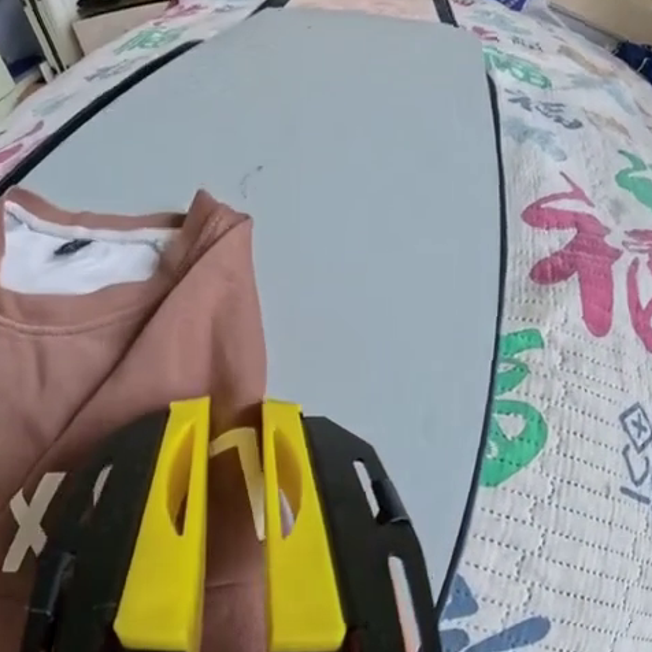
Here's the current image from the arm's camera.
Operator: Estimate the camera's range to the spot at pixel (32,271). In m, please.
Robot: It's about 0.317 m away.
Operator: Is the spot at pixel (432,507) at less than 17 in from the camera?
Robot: yep
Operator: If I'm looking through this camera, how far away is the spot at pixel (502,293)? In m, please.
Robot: 0.328 m or so.
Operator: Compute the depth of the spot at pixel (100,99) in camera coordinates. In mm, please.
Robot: The spot at pixel (100,99) sits about 612 mm away.
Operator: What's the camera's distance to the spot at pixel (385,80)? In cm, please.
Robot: Roughly 58.6 cm from the viewpoint.
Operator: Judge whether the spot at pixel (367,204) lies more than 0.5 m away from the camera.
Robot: nope
